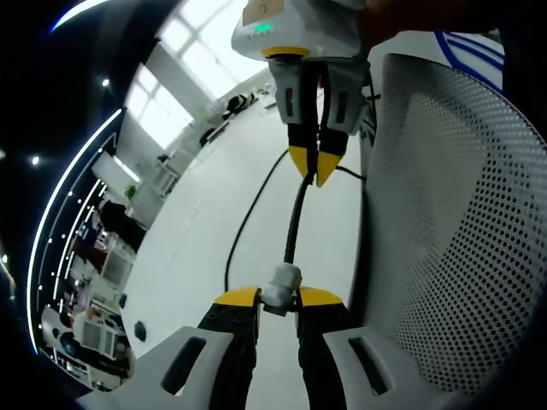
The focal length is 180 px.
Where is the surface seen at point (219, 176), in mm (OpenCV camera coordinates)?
(-236, -124, 706)

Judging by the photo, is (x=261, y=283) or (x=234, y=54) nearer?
(x=261, y=283)

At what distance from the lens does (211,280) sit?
1.236ft

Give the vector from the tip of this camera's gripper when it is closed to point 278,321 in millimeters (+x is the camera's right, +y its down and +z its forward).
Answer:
(-2, 121, 127)

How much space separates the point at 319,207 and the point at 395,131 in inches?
8.12

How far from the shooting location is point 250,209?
447mm

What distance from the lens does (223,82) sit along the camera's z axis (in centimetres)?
207.1

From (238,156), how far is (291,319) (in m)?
0.635

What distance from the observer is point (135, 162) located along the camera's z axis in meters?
3.933

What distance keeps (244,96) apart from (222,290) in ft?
4.718

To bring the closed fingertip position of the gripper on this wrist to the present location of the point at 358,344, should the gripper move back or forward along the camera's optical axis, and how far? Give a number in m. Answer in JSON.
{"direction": "back", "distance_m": 0.066}

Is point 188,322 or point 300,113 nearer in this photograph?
point 300,113

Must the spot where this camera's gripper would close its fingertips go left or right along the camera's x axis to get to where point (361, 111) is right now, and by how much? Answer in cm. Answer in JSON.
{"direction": "right", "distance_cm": 5.8}

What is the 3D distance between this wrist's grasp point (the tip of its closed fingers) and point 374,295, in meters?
0.161

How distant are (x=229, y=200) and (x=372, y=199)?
409 millimetres

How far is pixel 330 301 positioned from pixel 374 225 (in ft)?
0.657

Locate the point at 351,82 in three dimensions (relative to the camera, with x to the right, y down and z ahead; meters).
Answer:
(0.053, -0.089, 0.099)

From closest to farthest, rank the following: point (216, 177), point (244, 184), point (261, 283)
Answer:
point (261, 283), point (244, 184), point (216, 177)

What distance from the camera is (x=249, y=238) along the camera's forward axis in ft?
1.279

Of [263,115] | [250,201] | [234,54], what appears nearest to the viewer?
[250,201]

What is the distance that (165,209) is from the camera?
0.934m

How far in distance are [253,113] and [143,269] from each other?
112.3 centimetres

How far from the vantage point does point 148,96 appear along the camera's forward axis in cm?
227.2

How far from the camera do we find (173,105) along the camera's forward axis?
243.9 centimetres

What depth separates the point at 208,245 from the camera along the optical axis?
1.524 feet

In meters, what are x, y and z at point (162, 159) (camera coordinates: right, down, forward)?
(-2.165, -0.901, 2.862)
